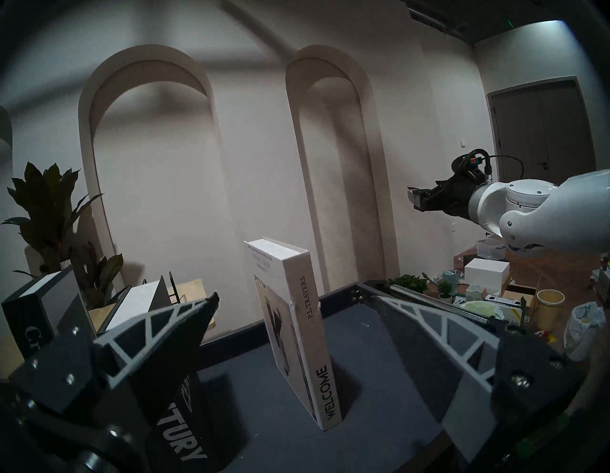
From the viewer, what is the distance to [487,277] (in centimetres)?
156.3

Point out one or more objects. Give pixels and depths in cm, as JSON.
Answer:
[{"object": "white book", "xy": [297, 330], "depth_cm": 24.0}, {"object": "shelf", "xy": [380, 364], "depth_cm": 36.5}]

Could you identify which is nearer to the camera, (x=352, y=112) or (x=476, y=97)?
(x=352, y=112)

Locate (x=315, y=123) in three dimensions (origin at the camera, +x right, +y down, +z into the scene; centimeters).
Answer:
(12.1, -89.7, 181.0)

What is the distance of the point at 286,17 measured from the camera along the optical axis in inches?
56.84

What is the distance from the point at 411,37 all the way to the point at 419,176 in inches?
58.06

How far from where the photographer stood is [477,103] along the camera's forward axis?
2.819 meters

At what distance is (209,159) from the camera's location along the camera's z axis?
4.896ft

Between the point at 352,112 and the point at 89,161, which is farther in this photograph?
the point at 352,112

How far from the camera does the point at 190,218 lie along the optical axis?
148.1 cm

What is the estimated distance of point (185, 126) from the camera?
141.4cm

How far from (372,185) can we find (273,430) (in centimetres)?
207.3

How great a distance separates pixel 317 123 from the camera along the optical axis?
181.7 centimetres

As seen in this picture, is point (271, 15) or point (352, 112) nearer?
point (271, 15)

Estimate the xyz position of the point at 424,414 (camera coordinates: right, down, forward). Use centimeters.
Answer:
(16.2, 23.3, 25.7)

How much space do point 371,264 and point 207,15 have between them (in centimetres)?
232.4

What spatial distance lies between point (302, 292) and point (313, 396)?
0.443 ft

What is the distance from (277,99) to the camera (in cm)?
147.7
